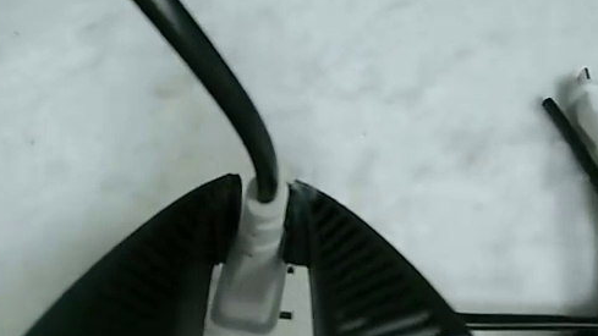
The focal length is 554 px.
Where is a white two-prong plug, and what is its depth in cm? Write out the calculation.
Location: (251, 258)
Edge pixels: (232, 250), (285, 262)
Size in pixels = √((285 - 232)² + (262 - 250)²) = 54 px
Physical size ≈ 1.2 cm
Depth = focal length × physical size / size in pixels = 554 × 1.2 / 54 = 12.3 cm
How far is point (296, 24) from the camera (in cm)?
23.2
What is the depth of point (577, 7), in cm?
24.1
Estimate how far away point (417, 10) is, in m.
0.238
